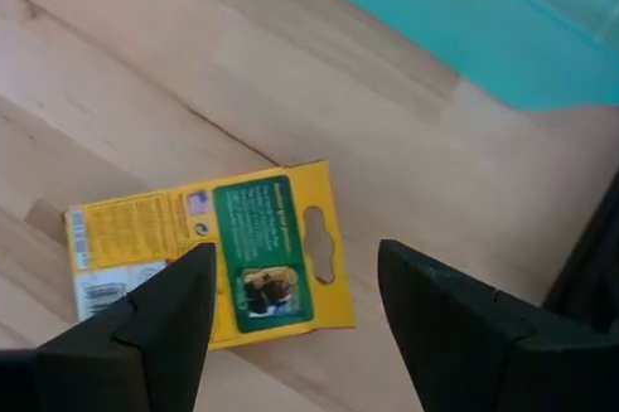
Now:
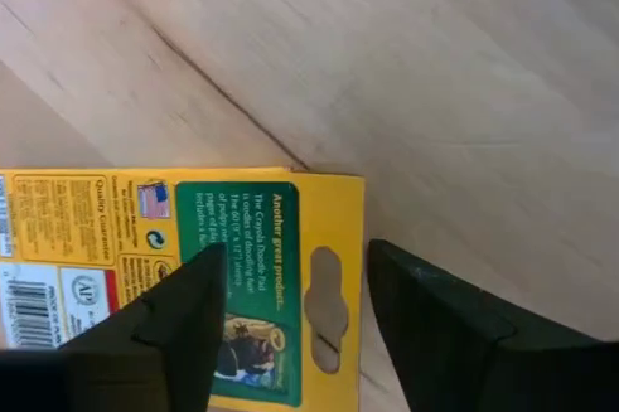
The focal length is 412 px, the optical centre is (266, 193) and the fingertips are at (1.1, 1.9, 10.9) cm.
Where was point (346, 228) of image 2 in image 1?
[322, 191]
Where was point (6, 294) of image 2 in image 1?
[85, 299]
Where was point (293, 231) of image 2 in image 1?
[289, 203]
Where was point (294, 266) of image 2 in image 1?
[293, 224]
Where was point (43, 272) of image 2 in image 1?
[116, 273]
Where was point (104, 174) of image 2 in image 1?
[160, 193]
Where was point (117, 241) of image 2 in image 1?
[173, 236]
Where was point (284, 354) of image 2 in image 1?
[297, 285]
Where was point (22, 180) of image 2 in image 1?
[96, 210]
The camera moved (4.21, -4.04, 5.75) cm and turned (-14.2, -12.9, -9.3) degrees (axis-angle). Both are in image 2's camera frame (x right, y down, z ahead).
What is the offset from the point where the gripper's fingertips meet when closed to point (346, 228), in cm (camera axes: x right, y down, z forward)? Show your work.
Match in image 1: (322, 191)
Lens distortion: small
Without the rotation = (322, 191) rotated by (14.2, 12.9, 9.3) degrees = (433, 102)
Parallax in y = 102 - 228 = -126 px
Pixels from centre = 102 - 193 = -91 px
Depth = (focal length × move down - pixels from centre × move ahead) / parallax = (412 × (-4.04) - (-91) × 5.75) / (-126) = (-1664.48 - (-523.25)) / (-126) = -1141.23 / (-126) = 9.1 cm
Right of the camera = (x - centre x) × depth / focal length = (346 - 266) × 9.1 / 412 = 1.8 cm
Down from the camera = (y - centre y) × depth / focal length = (228 - 193) × 9.1 / 412 = 0.8 cm
From the fingertips = (right, down, depth) - fingertips = (1.8, 0.8, 9.1) - (1.1, 1.9, 10.9) = (0.7, -1.1, -1.8) cm
Would the fingertips close on that exact spot? maybe
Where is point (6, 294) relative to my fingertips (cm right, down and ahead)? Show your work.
Match in image 1: (85, 299)
Lens distortion: small
Without the rotation = (85, 299) rotated by (14.2, 12.9, 9.3) degrees = (185, 171)
Parallax in x = 185 - 6 = 179 px
Pixels from centre = 185 - 266 = -81 px
Depth = (focal length × move right - pixels from centre × move ahead) / parallax = (412 × 4.21 - (-81) × 5.75) / 179 = (1734.52 - (-465.75)) / 179 = 2200.27 / 179 = 12.3 cm
Right of the camera = (x - centre x) × depth / focal length = (6 - 266) × 12.3 / 412 = -7.8 cm
Down from the camera = (y - centre y) × depth / focal length = (294 - 193) × 12.3 / 412 = 3.0 cm
From the fingertips = (right, down, depth) - fingertips = (-7.8, 3.0, 12.3) - (1.1, 1.9, 10.9) = (-8.9, 1.1, 1.4) cm
Would the fingertips close on that exact spot? no
